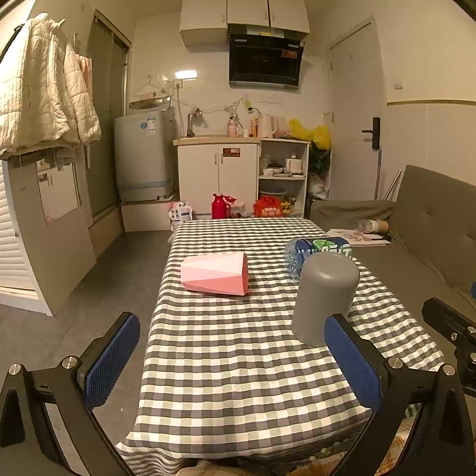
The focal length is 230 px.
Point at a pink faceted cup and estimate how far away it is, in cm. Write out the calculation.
Pixel: (216, 275)
Endpoints: (213, 253), (214, 293)
Apparent span = sqrt((214 - 213)^2 + (293 - 253)^2) = 40 px
Physical span ≈ 5.8 cm
Distance from the camera = focal length * physical span / apparent span = 230 * 5.8 / 40 = 33.4 cm
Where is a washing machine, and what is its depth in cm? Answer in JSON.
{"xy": [145, 157], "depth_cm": 170.4}
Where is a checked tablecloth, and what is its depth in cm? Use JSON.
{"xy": [240, 359], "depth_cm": 23.7}
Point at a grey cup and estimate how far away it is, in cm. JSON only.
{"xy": [324, 297], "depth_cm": 21.9}
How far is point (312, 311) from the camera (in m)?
0.233
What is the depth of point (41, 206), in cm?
83.6
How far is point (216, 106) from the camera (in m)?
1.971
